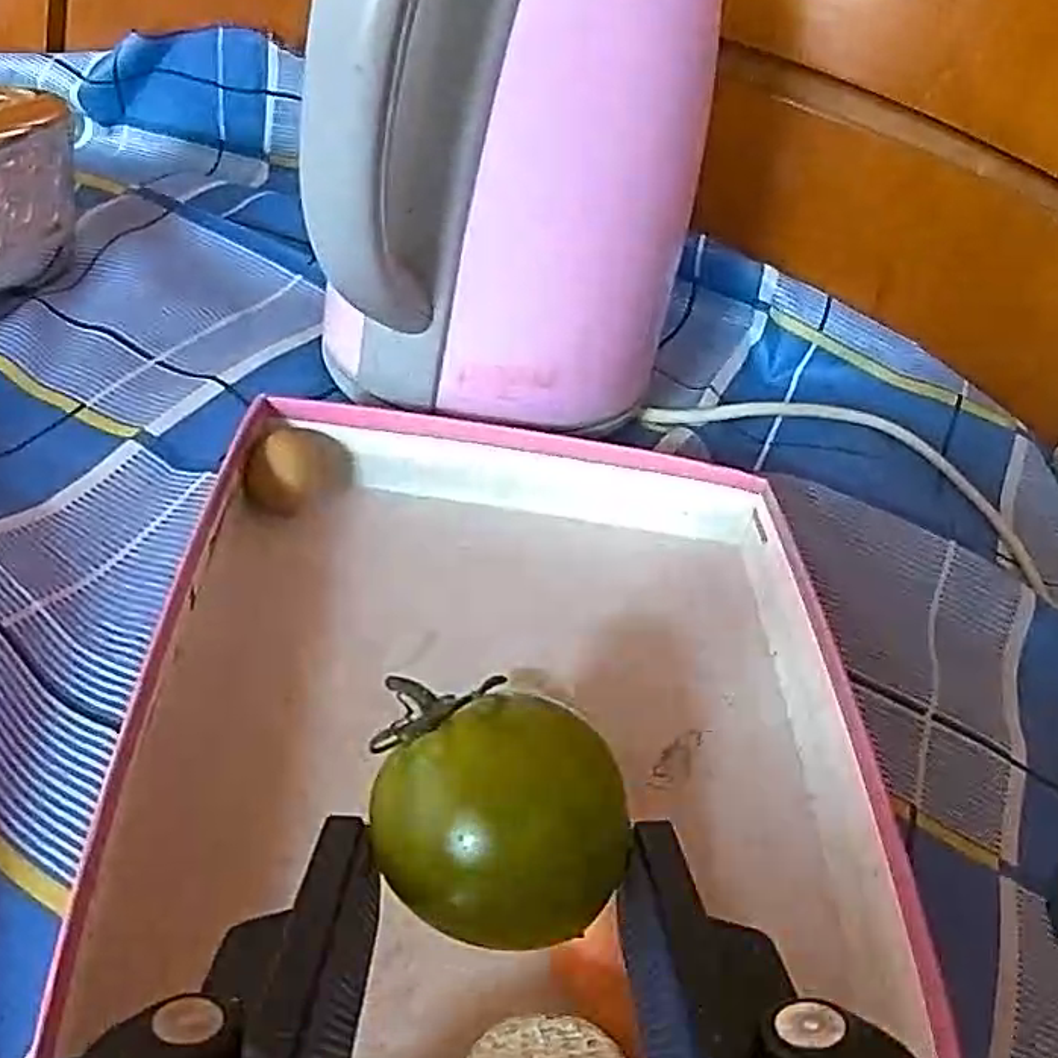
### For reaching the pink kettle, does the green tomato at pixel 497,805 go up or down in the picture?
up

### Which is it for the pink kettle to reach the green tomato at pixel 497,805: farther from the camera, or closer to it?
closer

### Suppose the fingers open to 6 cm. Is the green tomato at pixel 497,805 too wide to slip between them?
nope

